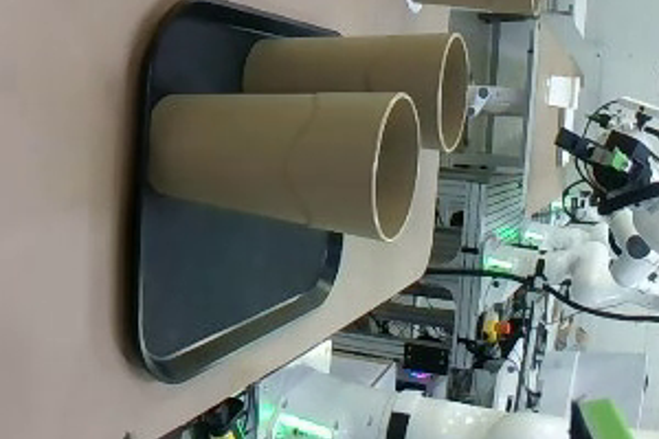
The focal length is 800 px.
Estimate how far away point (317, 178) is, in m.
0.43
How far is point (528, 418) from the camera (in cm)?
96.7
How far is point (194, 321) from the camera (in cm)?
56.3
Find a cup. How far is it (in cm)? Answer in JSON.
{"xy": [328, 161], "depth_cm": 42.7}
